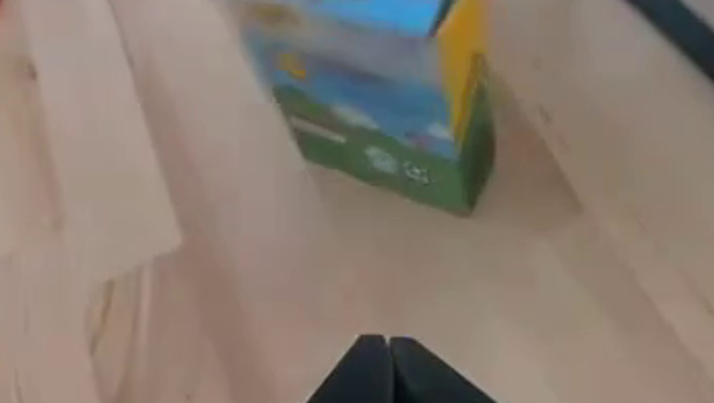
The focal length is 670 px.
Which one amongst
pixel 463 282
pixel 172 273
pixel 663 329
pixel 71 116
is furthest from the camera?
pixel 71 116

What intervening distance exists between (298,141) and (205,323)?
0.252ft

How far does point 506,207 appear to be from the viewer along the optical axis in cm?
24.4

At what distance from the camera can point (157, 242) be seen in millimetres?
262

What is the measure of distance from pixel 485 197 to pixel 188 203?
11.8 cm

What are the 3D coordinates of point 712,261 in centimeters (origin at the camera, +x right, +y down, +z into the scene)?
(11.6, 2.0, 21.9)

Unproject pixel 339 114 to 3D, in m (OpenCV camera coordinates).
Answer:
(-0.006, -0.028, 0.224)

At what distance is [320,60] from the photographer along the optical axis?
7.97 inches

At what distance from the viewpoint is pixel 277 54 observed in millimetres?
209

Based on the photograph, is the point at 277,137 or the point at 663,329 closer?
the point at 663,329

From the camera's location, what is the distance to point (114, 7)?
13.72 inches

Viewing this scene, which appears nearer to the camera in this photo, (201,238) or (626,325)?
(626,325)

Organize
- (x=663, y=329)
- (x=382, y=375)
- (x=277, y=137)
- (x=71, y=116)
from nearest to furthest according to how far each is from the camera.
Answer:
(x=382, y=375) < (x=663, y=329) < (x=277, y=137) < (x=71, y=116)

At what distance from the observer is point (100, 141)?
0.298m

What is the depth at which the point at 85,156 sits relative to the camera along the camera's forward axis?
29.4 centimetres

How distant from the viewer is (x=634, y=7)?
0.285 m

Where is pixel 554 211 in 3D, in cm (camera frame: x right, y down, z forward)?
(7.0, 0.4, 23.9)

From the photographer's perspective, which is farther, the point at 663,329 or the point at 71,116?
the point at 71,116

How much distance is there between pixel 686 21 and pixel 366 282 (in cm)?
16.7

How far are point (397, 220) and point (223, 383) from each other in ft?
0.281

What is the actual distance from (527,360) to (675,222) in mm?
71

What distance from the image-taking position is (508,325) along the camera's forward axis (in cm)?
21.9

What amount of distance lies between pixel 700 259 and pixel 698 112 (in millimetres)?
61
